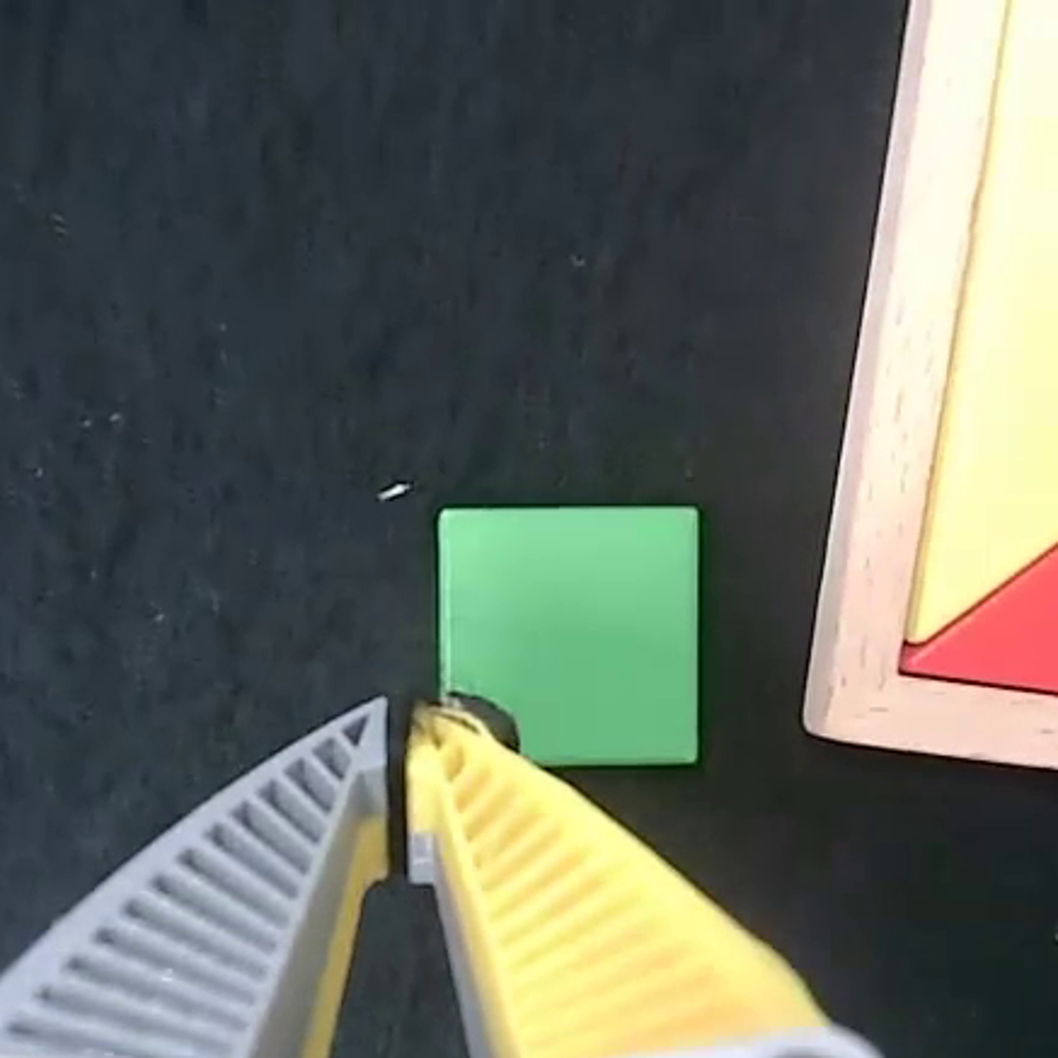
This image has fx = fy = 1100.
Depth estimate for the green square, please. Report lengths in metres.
0.149 metres
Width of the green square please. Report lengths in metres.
0.035 metres
